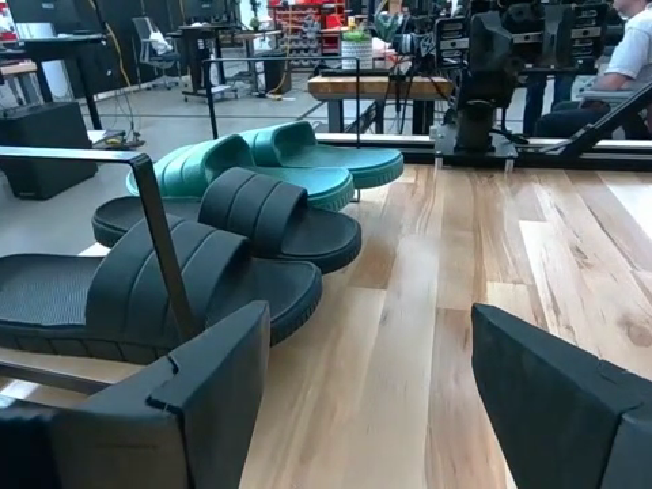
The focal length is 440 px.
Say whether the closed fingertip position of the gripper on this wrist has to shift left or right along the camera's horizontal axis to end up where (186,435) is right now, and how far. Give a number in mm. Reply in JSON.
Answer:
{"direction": "left", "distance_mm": 32}

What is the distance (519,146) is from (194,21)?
19.066ft

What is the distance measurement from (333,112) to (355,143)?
1105 mm

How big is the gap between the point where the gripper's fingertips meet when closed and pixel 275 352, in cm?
23.7

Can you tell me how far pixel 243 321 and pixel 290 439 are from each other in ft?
0.65

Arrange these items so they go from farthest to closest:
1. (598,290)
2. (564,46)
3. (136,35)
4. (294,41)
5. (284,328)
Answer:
(294,41) > (136,35) > (564,46) > (598,290) > (284,328)

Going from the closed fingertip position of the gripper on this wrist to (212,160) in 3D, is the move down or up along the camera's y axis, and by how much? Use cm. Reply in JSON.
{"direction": "up", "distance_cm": 10.5}

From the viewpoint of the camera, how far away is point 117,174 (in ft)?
11.39

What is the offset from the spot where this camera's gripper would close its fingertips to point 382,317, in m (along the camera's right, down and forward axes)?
(0.034, 0.041, 0.257)

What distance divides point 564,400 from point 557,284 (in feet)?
1.21

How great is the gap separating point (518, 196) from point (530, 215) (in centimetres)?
6.2

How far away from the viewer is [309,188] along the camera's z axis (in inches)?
16.49

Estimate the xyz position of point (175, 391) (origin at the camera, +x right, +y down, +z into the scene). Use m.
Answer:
(-0.021, 0.021, 0.063)

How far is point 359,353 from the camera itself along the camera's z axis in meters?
0.33

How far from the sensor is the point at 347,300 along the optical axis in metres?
0.39

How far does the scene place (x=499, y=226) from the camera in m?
0.51

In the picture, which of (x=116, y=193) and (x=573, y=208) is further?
(x=116, y=193)

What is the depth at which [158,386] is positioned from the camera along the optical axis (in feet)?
0.21

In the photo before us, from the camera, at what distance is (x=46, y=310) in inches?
10.62

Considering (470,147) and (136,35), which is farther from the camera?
(136,35)

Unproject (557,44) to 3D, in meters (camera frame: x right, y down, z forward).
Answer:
(0.251, -0.217, 0.468)

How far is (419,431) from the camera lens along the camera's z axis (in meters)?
0.26

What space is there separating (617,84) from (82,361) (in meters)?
2.52

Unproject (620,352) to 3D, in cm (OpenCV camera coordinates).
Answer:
(21.5, 7.9, 31.3)

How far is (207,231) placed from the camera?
29.2 centimetres

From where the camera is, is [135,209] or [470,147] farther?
[470,147]

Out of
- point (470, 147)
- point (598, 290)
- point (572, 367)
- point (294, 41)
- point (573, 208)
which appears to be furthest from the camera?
point (294, 41)
